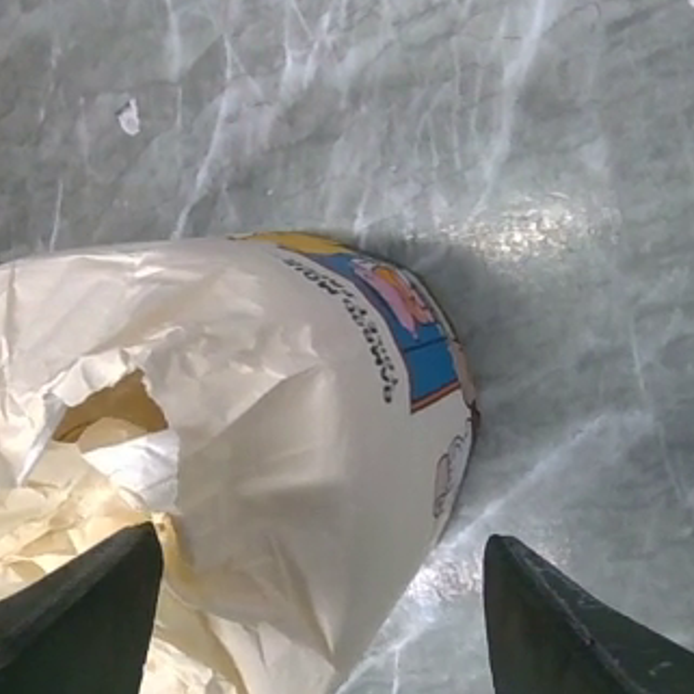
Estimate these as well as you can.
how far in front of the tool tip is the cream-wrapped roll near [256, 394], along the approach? about 24 millimetres
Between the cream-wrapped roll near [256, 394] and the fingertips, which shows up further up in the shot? the cream-wrapped roll near [256, 394]
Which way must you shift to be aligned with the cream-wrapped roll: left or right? left
